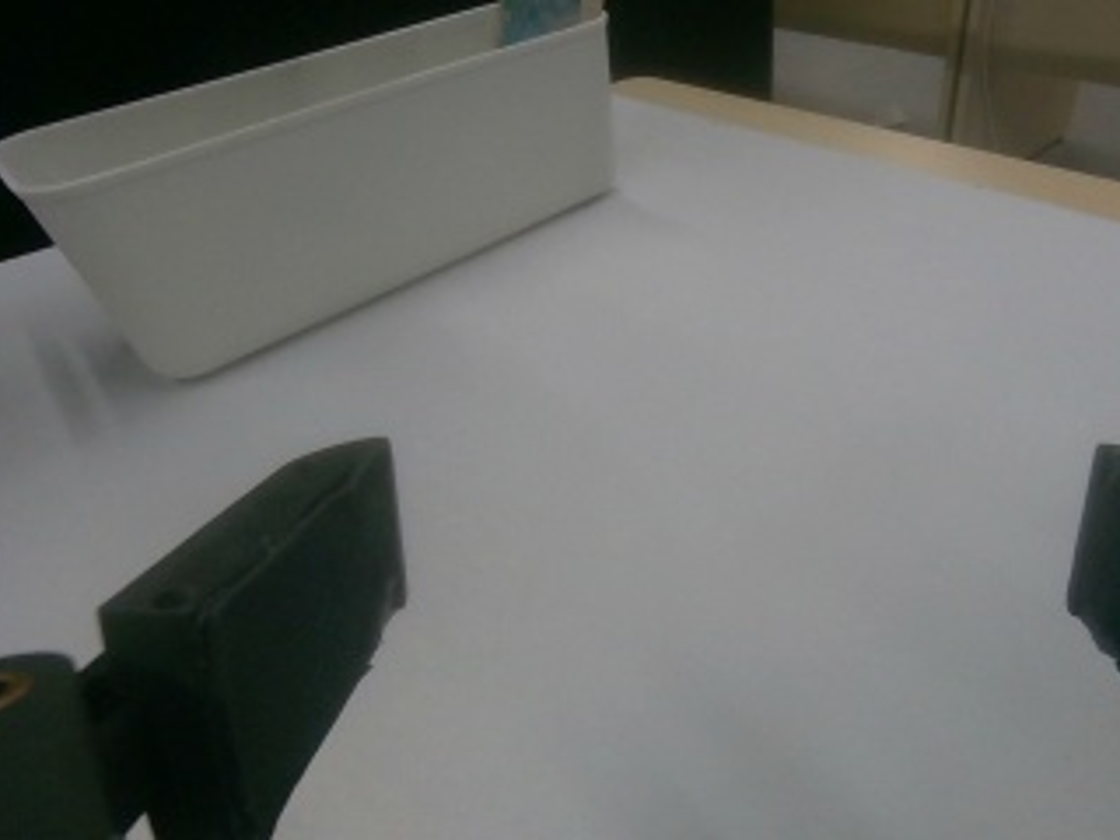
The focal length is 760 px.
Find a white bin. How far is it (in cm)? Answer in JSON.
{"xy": [344, 173], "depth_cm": 33.5}
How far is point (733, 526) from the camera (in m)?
0.246
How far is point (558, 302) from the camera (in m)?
0.361
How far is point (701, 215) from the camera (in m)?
0.419
